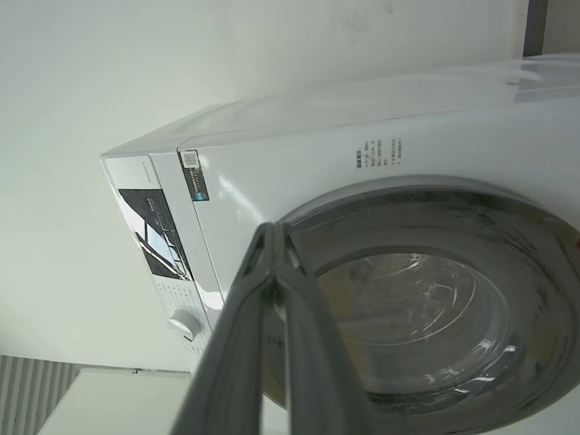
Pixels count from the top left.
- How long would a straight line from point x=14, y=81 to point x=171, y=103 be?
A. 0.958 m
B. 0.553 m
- B
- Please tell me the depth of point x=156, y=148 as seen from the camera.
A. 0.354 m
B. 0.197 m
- A
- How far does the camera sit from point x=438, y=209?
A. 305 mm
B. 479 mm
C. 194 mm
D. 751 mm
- A
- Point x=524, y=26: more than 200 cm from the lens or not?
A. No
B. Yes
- A
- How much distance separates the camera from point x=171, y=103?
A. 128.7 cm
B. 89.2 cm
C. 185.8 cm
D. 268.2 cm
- B
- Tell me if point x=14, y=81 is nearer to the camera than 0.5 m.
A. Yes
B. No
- B
